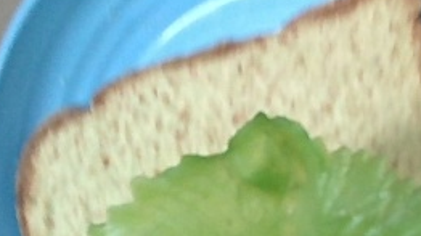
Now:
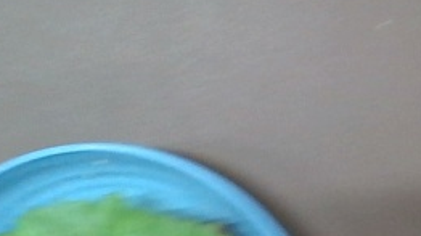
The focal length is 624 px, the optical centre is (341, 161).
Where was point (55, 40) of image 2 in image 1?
out of view
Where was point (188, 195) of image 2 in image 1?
out of view
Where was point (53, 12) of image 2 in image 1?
out of view
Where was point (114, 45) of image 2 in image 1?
out of view
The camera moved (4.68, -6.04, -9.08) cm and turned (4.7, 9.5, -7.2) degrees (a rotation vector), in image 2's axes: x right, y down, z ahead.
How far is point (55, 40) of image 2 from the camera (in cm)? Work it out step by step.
Same point in image 1: out of view, so can't triangulate
Estimated depth ~ 28.2 cm
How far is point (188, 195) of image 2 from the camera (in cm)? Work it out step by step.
Same point in image 1: out of view, so can't triangulate
Estimated depth ~ 26.4 cm
